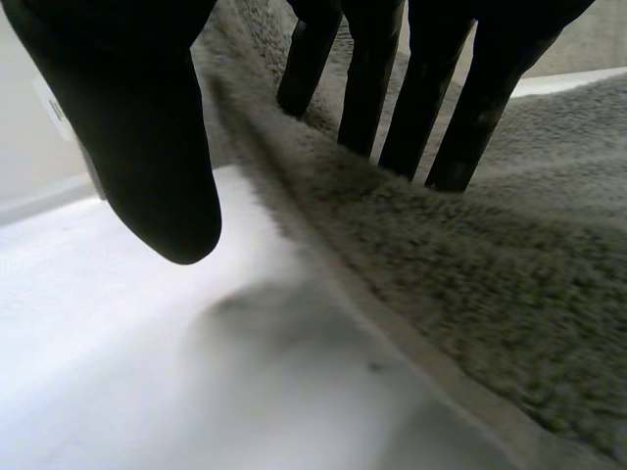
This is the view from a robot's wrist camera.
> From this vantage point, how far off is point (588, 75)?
55.5 cm.
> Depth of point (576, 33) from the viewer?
About 56.6 cm.
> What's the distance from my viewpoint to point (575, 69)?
Approximately 58.3 cm.
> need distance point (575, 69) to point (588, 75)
My estimate is 3.5 cm.
